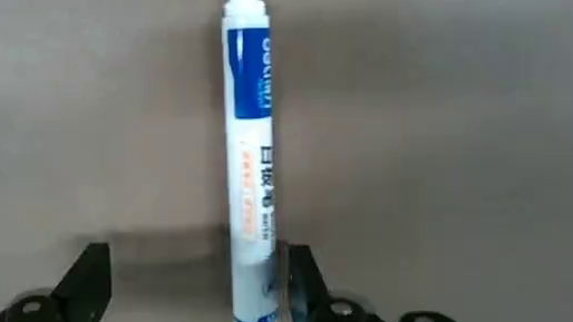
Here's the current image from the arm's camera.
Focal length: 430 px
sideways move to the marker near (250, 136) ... 17 millimetres to the right
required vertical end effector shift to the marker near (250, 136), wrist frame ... 48 millimetres up
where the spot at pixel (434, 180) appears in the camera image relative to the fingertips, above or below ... above
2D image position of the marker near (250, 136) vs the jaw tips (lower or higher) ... higher
